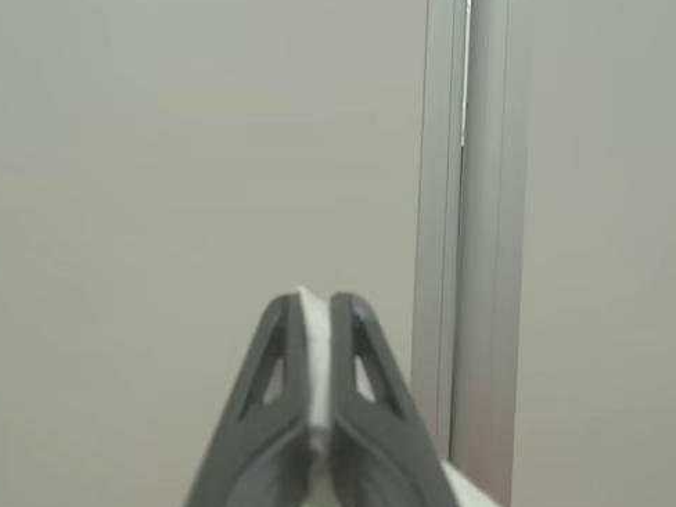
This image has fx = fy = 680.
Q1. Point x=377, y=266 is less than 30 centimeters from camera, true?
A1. No

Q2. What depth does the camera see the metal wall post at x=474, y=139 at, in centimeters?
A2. About 41.3 centimeters

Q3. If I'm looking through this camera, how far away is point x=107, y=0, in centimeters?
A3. About 35.0 centimeters

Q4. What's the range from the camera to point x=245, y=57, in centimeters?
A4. About 37.1 centimeters

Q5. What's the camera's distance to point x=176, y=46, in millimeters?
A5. About 360 millimeters

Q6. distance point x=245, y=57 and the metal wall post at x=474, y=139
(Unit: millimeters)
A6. About 144 millimeters

